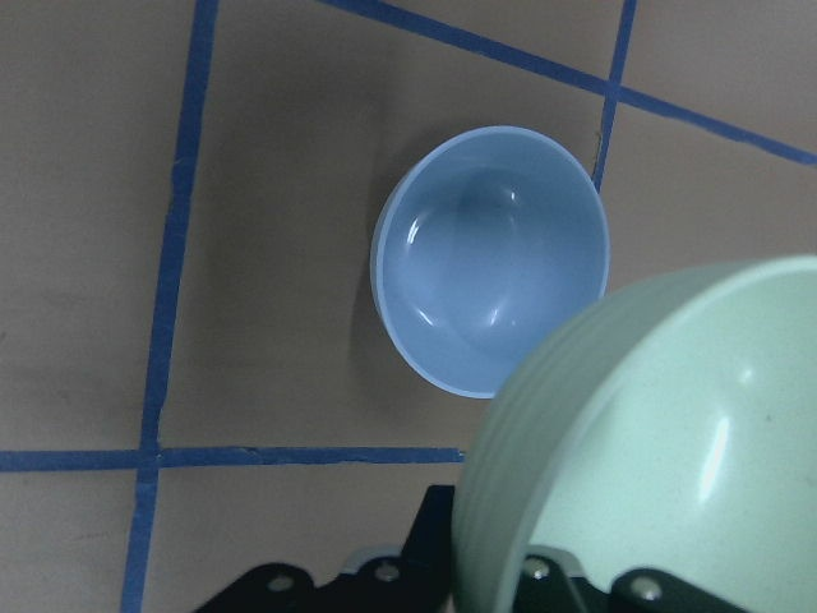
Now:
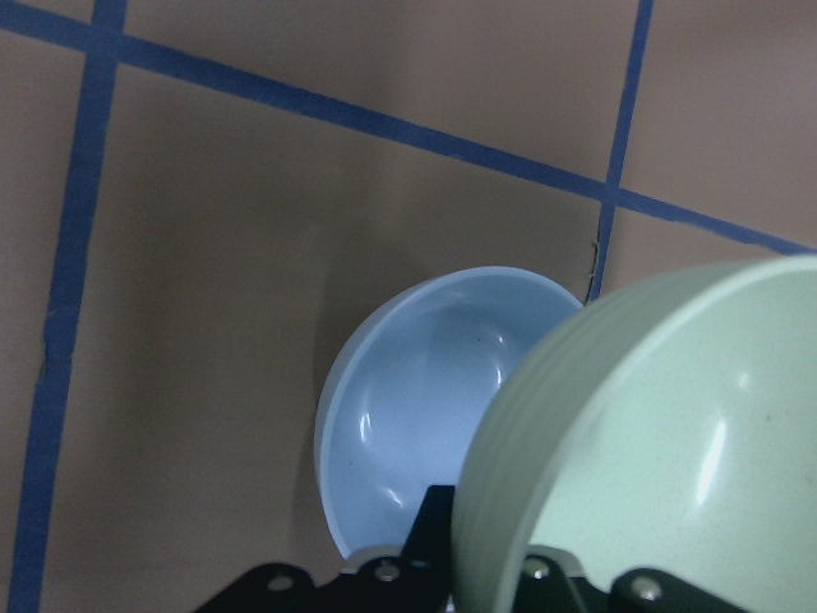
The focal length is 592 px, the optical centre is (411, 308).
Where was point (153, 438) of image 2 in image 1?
[248, 266]
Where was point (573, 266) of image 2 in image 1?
[580, 152]
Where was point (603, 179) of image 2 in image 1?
[606, 77]
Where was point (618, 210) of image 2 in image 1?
[619, 105]
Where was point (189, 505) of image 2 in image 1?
[274, 320]
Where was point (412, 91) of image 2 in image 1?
out of view
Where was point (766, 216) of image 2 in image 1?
[756, 118]
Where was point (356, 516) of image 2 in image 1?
[402, 327]
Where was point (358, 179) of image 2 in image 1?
[401, 69]
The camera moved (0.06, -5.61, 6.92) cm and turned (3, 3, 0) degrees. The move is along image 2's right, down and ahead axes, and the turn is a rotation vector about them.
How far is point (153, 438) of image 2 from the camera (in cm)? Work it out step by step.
Match in image 1: (248, 266)
Lens distortion: small
Without the rotation = (248, 266) rotated by (-3, -3, 0) degrees = (215, 297)
Parallax in y = 297 - 438 = -141 px
Pixels from centre = 297 - 308 = -11 px
Depth = (focal length * move down - pixels from centre * move ahead) / parallax = (592 * (-5.61) - (-11) * 6.92) / (-141) = (-3321.12 - (-76.12)) / (-141) = -3245 / (-141) = 23.0 cm
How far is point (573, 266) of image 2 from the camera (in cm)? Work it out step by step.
Match in image 1: (580, 152)
Lens distortion: small
Without the rotation = (580, 152) rotated by (-3, -3, 0) degrees = (545, 187)
Parallax in y = 187 - 266 = -79 px
Pixels from centre = 187 - 308 = -121 px
Depth = (focal length * move down - pixels from centre * move ahead) / parallax = (592 * (-5.61) - (-121) * 6.92) / (-79) = (-3321.12 - (-837.32)) / (-79) = -2483.8 / (-79) = 31.4 cm
